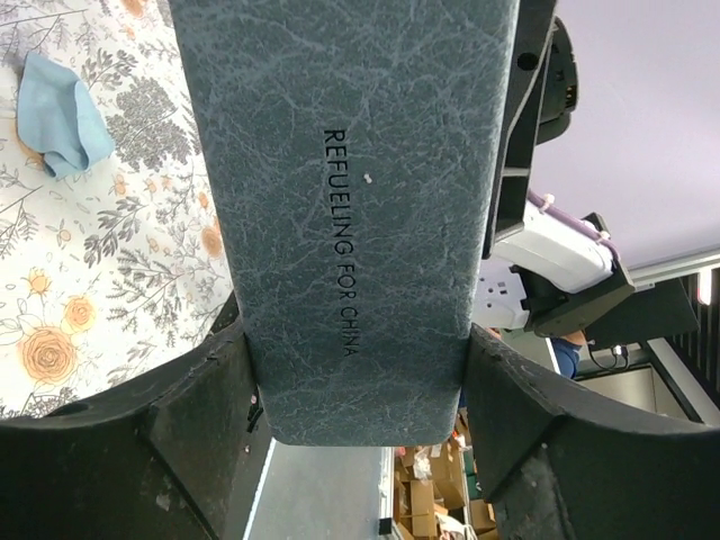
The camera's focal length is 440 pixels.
Prompt: distance camera the point at <559, 52>
Answer in centimeters. A rough figure will do. Use a full sentence.
Response: Judging by eye, the point at <559, 52> is 24 cm from the camera.

Prompt: Between the light-blue cloth at <62, 113> and the point at <311, 160>, what's closest to the camera? Use a full sentence.
Response: Between the light-blue cloth at <62, 113> and the point at <311, 160>, the one that comes first in depth is the point at <311, 160>.

Prompt: Of the two, the point at <493, 153> and the point at <3, 325>, which is closest to the camera? Use a full sentence.
Response: Comparing how far the point at <493, 153> and the point at <3, 325> are from the camera, the nearer is the point at <493, 153>.

Prompt: What depth would a depth sensor at the camera report for the point at <511, 397> (centimeters)? A rough figure will do. Use a full sentence.
Response: Relative to the camera, the point at <511, 397> sits at a depth of 10 cm.

Prompt: I'm trying to tell which is farther from the camera, the point at <169, 489> or the point at <621, 47>. Use a full sentence.
Response: Comparing the point at <169, 489> with the point at <621, 47>, the object at greater depth is the point at <621, 47>.

